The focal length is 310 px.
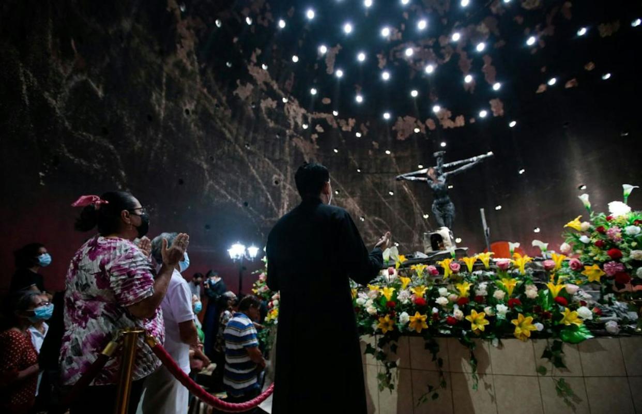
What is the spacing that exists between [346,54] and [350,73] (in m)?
0.64

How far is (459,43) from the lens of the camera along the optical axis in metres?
10.1

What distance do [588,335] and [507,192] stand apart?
8.45 meters

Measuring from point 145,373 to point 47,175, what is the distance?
171 inches

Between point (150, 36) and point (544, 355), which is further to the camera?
point (150, 36)

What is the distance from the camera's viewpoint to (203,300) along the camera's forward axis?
21.7 feet

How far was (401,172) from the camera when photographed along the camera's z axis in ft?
36.8

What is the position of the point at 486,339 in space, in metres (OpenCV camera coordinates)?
(1.29, 1.04, 2.38)

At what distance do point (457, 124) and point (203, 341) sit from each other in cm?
1023

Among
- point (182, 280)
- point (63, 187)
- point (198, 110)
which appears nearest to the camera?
point (182, 280)

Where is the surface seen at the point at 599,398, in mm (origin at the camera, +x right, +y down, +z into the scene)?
(1899, 1305, 2084)

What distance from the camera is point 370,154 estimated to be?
11211 millimetres

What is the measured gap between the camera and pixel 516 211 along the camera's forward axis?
30.3ft

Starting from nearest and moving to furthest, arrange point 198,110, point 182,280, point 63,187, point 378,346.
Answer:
point 182,280
point 378,346
point 63,187
point 198,110

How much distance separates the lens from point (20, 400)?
2.38 meters

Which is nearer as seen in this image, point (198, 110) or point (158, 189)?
point (158, 189)

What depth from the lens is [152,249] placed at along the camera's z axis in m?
2.37

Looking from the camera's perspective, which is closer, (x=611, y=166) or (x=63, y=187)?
(x=63, y=187)

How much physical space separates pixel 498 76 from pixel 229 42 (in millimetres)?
8267

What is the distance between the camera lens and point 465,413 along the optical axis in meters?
2.37

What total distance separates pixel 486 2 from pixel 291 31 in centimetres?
605

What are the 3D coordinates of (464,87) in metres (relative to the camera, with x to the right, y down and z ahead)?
(4.94, -4.13, 10.52)

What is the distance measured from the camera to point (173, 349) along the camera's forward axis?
2.13 m
